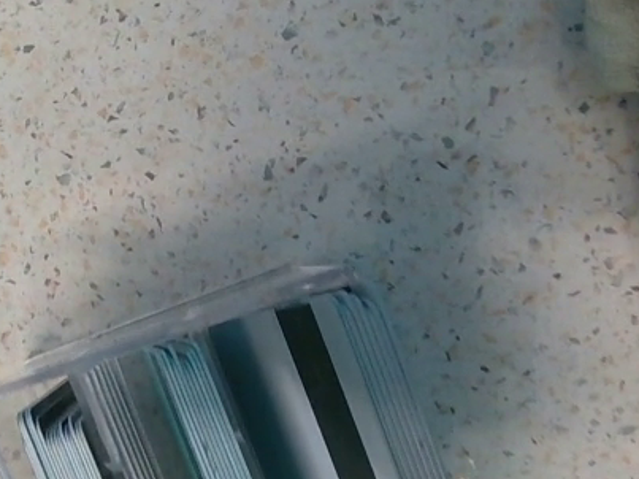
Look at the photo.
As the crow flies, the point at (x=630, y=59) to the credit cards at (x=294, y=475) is 0.110 meters.
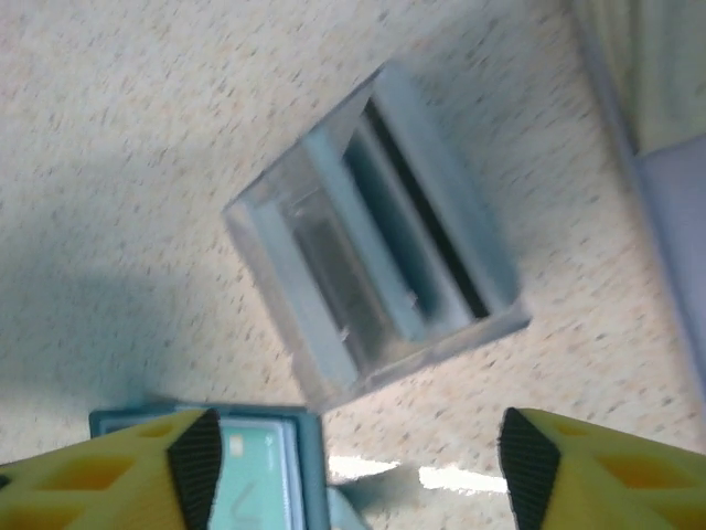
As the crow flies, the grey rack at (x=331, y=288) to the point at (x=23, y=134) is 0.311 meters.
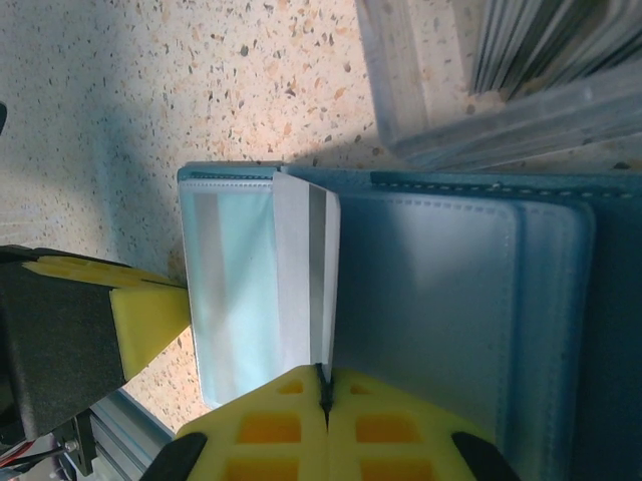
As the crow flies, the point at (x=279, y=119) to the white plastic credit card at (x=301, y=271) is 0.050 meters.
